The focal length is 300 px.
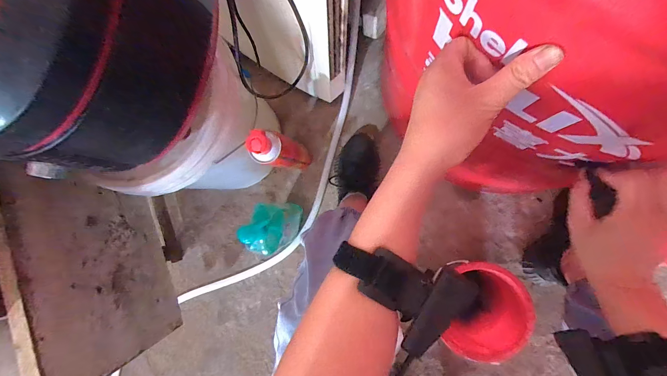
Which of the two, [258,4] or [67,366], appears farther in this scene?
[258,4]

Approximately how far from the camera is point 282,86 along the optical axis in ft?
2.815

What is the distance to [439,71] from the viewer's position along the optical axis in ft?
0.769

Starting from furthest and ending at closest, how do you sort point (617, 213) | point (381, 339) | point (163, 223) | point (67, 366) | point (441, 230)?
point (163, 223) > point (441, 230) > point (67, 366) > point (617, 213) > point (381, 339)

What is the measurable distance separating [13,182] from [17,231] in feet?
0.226

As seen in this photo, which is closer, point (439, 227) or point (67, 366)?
point (67, 366)

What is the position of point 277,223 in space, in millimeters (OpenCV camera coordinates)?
(-114, 71, 610)

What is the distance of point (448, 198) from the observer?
0.730 metres

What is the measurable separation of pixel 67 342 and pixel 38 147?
0.938 ft

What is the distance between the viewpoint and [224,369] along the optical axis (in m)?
0.821

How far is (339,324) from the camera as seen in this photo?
0.689 ft

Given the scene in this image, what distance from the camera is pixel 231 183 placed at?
71.8cm

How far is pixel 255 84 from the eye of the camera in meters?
0.779

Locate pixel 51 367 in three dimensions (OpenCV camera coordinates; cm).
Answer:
(-34.5, 22.0, 36.7)

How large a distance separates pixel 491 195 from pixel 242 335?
74.0cm

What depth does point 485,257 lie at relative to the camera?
2.394 ft

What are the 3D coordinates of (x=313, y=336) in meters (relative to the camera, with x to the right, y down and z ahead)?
(-0.014, 0.107, 0.216)

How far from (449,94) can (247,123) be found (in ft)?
1.311

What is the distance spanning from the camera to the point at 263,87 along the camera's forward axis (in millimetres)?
804

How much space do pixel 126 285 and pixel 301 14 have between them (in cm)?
57.6

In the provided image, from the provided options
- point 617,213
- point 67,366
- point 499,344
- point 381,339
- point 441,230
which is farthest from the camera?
point 441,230

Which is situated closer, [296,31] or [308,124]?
[296,31]

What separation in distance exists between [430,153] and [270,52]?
24.29 inches
